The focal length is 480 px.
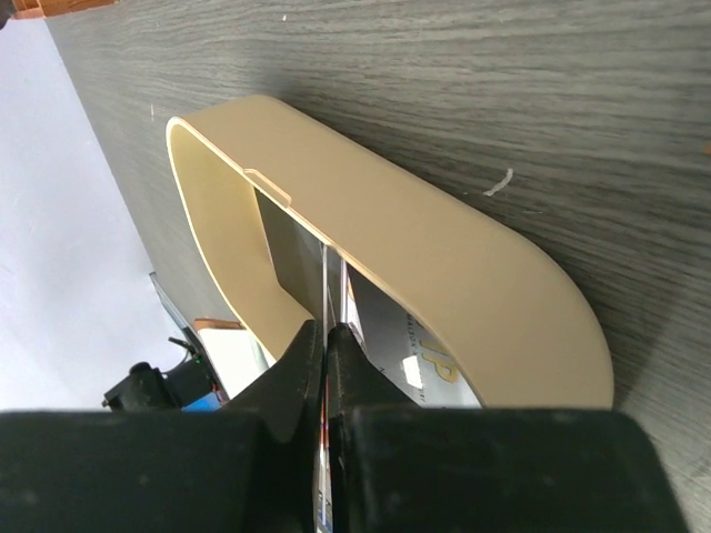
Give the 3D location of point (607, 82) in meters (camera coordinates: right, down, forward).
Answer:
(0.046, -0.034, 0.090)

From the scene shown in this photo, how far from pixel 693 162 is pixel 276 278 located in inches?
7.46

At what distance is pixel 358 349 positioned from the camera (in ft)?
0.38

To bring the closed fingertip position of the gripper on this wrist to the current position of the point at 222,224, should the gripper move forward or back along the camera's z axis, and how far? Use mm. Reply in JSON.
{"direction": "forward", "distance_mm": 86}

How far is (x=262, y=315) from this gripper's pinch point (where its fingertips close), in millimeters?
90

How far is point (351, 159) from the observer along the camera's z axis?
0.482 feet

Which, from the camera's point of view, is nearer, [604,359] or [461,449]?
[461,449]

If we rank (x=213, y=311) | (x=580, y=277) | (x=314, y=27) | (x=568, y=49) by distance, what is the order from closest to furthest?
(x=568, y=49), (x=580, y=277), (x=314, y=27), (x=213, y=311)

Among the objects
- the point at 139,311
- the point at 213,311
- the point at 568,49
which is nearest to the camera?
the point at 568,49

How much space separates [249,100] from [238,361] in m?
0.26

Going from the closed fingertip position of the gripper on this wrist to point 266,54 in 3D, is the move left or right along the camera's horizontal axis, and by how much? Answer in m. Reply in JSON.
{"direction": "left", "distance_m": 0.026}

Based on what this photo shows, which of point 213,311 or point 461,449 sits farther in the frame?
point 213,311

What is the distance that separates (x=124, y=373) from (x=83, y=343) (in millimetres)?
116

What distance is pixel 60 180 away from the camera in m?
0.79

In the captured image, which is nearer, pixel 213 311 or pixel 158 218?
pixel 213 311

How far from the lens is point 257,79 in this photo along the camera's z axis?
0.672 feet

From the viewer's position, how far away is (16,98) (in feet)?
2.34

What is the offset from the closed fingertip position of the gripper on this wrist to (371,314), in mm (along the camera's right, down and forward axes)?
(15, -4, 7)

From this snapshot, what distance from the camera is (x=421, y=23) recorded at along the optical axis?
120 mm

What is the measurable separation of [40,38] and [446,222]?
0.84m

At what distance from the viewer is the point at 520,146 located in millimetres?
113

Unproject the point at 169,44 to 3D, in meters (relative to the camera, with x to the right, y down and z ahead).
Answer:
(-0.109, -0.130, 0.276)

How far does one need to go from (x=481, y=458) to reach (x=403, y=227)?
0.302ft

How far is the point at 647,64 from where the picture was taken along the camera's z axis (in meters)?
0.08

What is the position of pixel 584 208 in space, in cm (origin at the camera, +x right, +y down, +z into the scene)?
(5.0, -1.3, 10.6)

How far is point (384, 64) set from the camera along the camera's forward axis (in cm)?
13.7

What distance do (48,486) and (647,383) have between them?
0.397ft
